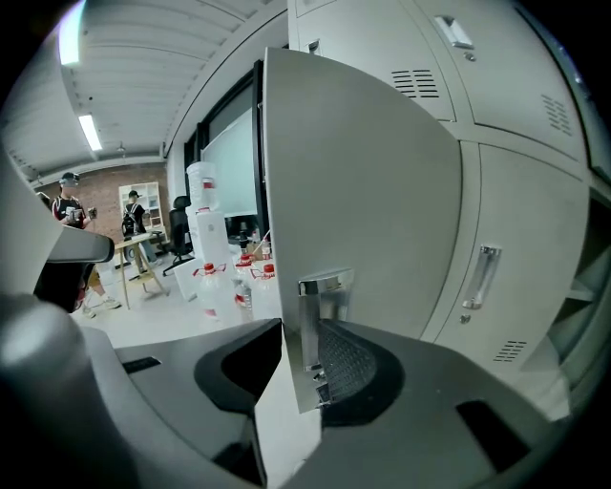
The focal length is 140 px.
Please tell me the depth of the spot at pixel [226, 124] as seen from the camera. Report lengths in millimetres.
roughly 1583 mm
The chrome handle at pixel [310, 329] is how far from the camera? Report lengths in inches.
roughly 4.2 in
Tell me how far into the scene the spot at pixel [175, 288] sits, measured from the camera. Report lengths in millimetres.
roughly 1431 mm
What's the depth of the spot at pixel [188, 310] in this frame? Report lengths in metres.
roughly 1.083 m
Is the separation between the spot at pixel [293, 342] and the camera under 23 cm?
yes
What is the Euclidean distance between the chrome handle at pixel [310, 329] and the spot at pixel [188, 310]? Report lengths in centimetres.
roughly 154.3 cm
